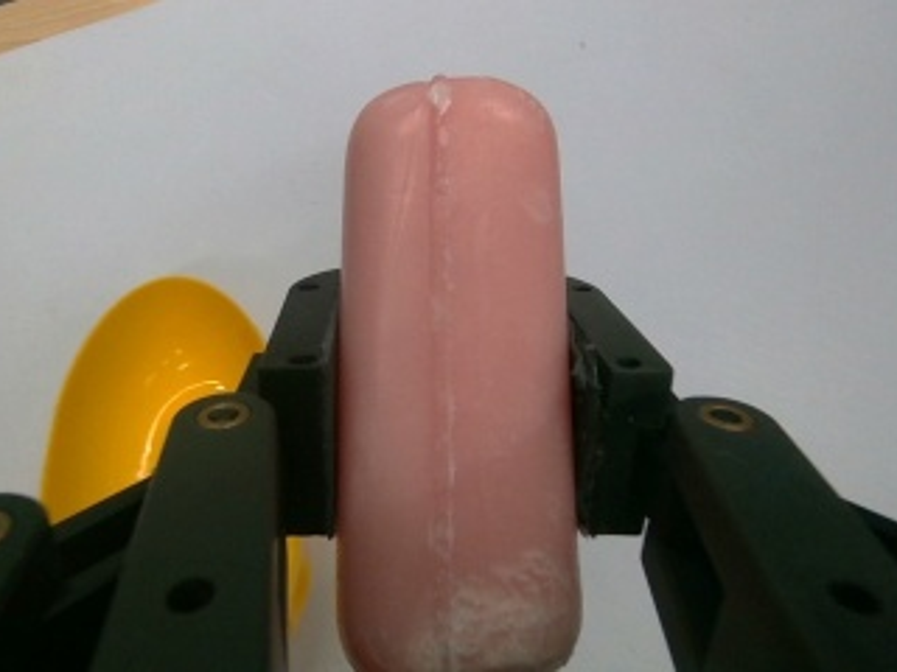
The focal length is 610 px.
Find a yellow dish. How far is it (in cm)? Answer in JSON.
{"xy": [172, 345], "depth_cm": 20.2}
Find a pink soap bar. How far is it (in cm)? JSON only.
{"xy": [455, 469], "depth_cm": 7.3}
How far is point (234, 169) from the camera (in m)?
0.280
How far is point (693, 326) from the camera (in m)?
0.250
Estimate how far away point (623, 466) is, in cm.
7.9
